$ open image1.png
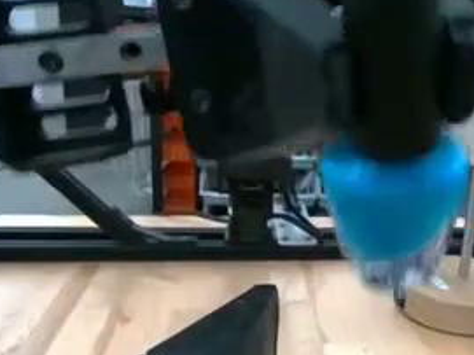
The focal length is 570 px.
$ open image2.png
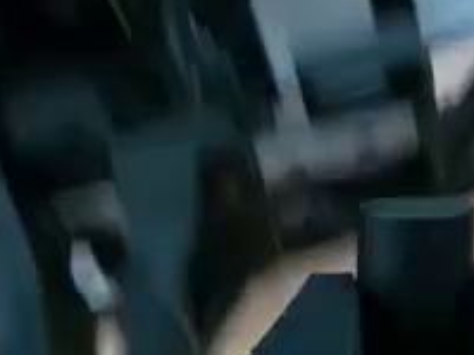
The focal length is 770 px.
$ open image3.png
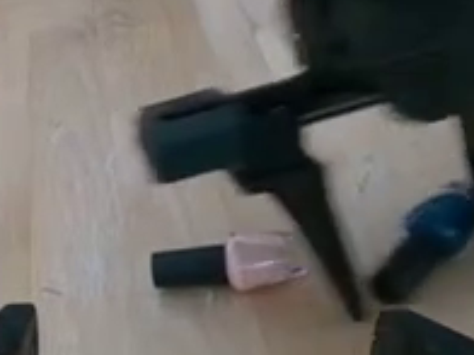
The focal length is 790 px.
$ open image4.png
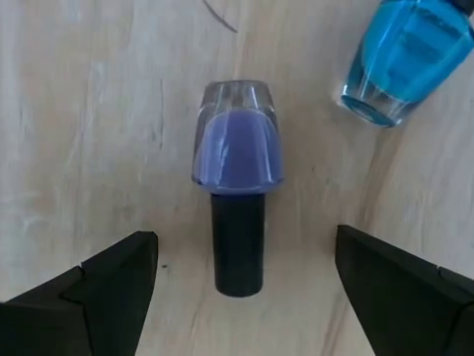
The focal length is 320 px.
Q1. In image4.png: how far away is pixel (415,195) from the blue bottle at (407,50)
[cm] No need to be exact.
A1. 5

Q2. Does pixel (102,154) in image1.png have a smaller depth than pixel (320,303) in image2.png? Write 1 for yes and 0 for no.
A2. 0

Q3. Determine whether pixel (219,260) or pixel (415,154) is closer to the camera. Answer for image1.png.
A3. pixel (415,154)

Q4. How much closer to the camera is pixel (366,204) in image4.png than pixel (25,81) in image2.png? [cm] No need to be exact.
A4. 10

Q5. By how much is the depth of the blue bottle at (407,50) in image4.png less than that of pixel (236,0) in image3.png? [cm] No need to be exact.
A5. 43

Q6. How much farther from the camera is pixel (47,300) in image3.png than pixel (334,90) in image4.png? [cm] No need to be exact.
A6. 24

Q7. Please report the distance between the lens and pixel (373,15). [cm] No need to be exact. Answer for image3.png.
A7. 23

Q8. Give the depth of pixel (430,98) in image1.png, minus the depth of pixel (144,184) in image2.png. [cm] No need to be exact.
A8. -10

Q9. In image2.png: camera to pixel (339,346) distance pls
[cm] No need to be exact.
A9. 8

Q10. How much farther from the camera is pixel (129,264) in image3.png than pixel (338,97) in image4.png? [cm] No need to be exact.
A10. 25

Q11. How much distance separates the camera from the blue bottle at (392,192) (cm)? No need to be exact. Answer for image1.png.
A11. 9

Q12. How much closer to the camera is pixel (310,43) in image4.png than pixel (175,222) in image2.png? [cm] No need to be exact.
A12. 8

